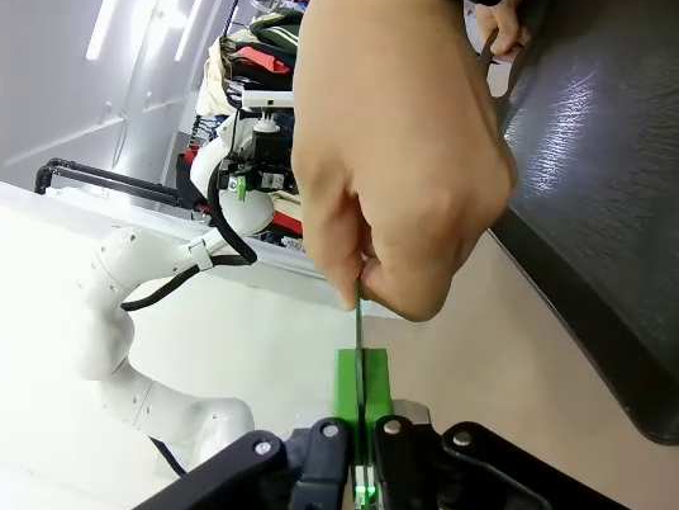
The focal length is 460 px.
Find the distance between the point at (226, 203) and the point at (636, 100).
A. 61 centimetres B. 90 centimetres C. 41 centimetres D. 28 centimetres
A

distance camera the point at (122, 464)
A. 391 centimetres B. 219 centimetres
B

Which of the point at (373, 428) and the point at (288, 313) is the camera farther from?
A. the point at (373, 428) B. the point at (288, 313)
B

Along the viewing direction, how far away is the point at (328, 390)?
A. 206 centimetres B. 100 centimetres
A

Tell me how far into the scene the point at (636, 100) sits, measured from the camera.
A. 16 centimetres B. 25 centimetres
B

What's the range from the camera to the point at (661, 112)?
A. 23 centimetres B. 47 centimetres
A

What distance is the point at (226, 203) from the camera at?
A. 34 centimetres B. 106 centimetres C. 73 centimetres D. 50 centimetres
C

